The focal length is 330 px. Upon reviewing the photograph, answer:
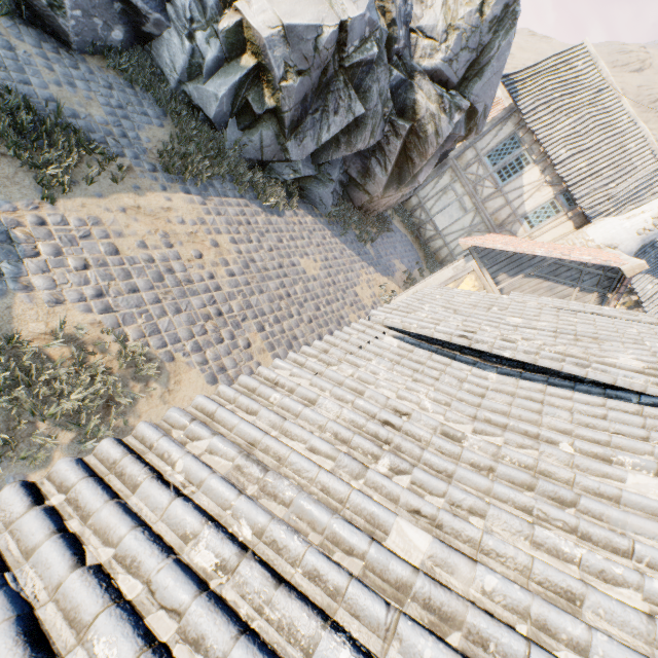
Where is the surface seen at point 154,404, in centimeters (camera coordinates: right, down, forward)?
(-252, 109, 476)

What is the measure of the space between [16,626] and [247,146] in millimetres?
9423

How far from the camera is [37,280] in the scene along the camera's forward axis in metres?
4.41

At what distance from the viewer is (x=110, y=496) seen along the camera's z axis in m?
1.42

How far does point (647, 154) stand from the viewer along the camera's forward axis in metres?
13.0

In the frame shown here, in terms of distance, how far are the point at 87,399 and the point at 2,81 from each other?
5401 mm

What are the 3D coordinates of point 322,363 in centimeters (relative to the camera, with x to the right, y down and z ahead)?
(-6, 30, 290)

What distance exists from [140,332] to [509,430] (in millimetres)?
5025

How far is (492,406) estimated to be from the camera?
8.57 feet

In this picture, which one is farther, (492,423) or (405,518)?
(492,423)

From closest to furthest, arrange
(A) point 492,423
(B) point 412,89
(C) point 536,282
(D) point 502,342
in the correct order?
(A) point 492,423
(D) point 502,342
(C) point 536,282
(B) point 412,89

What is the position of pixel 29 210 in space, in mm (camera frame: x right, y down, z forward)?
(-4288, -1699, 4707)

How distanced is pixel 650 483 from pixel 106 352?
568 cm

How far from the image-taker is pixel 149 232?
19.4ft

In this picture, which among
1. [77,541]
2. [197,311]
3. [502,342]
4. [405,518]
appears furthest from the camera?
[197,311]

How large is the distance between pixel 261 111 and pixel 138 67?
275 cm

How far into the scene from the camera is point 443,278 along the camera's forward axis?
9.84m

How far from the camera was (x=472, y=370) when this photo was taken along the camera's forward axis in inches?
125

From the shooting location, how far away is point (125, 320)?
498 centimetres

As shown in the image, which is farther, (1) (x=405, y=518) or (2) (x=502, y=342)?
(2) (x=502, y=342)

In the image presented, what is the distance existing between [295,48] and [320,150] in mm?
2445

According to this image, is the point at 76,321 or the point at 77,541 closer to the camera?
the point at 77,541

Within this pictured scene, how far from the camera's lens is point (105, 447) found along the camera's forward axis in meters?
1.66
